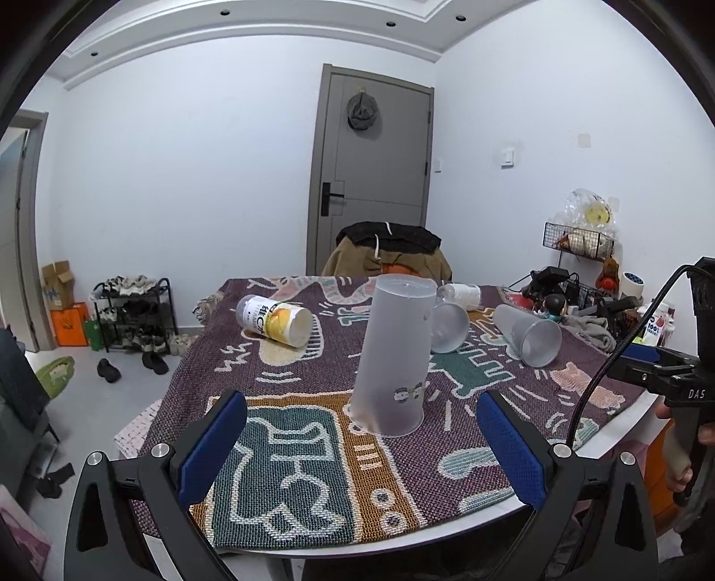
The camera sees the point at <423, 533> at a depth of sixteen centimetres.
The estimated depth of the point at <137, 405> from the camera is one hundred seven centimetres.
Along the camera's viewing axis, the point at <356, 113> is one hundred fifty-one centimetres out.
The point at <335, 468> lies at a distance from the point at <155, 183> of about two hundred nine centimetres.
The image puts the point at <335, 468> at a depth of twenty-two centimetres.
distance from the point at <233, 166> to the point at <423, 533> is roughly one hundred ninety-nine centimetres
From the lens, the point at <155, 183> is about one hundred thirty-seven centimetres away.
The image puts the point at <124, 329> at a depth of one hundred forty-seven centimetres.
